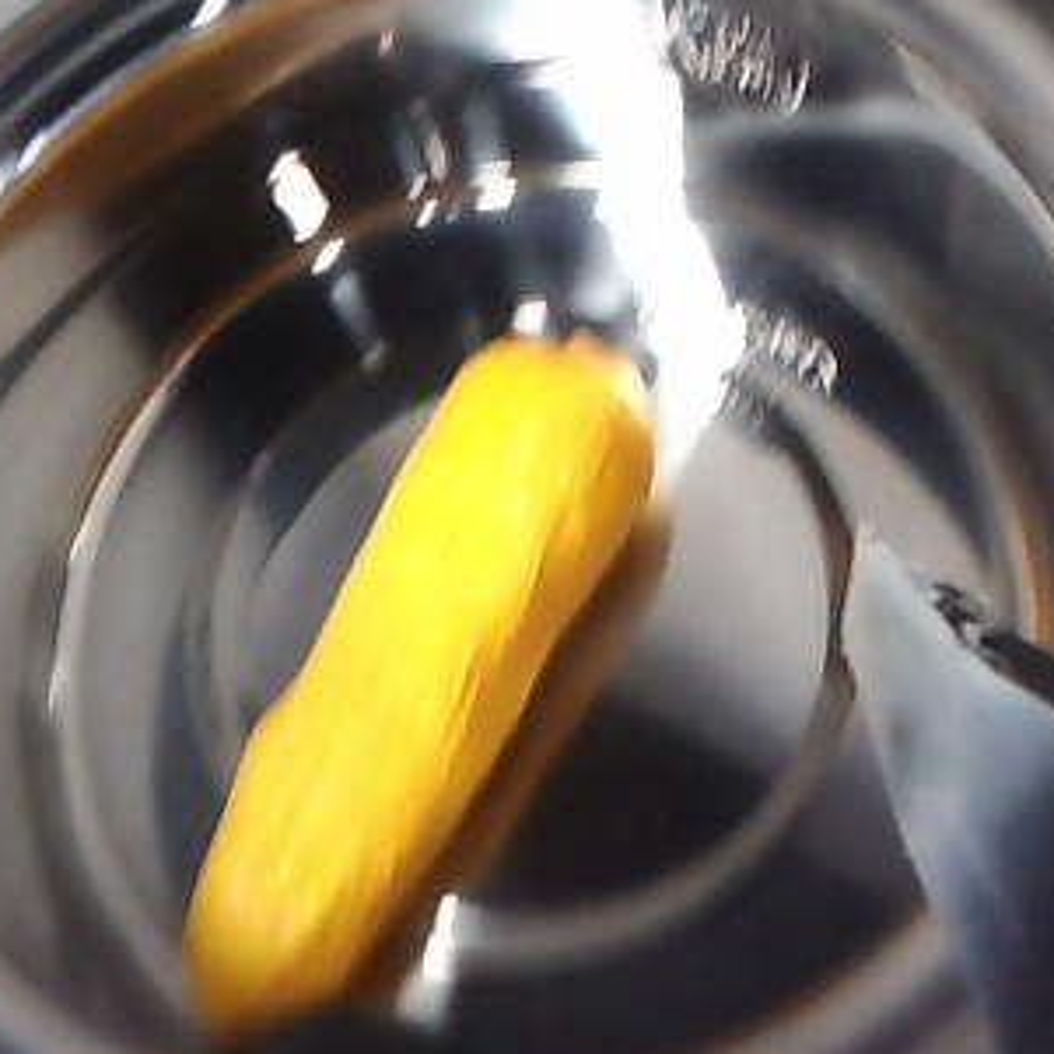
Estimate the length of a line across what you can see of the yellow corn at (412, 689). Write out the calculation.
Physical span: about 3.7 cm
Edges: (318, 636), (507, 743)
Span in the image = sqrt((507 - 318)^2 + (743 - 636)^2) = 217 px
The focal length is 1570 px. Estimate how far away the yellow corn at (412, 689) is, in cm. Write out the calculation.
Depth = focal length * physical span / span in the image = 1570 * 3.7 / 217 = 26.8 cm
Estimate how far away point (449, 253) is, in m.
0.339
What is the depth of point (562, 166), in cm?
32.6
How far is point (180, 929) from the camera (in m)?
0.272
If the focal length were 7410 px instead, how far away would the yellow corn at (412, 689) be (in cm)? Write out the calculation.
Depth = focal length * physical span / span in the image = 7410 * 3.7 / 217 = 126.3 cm
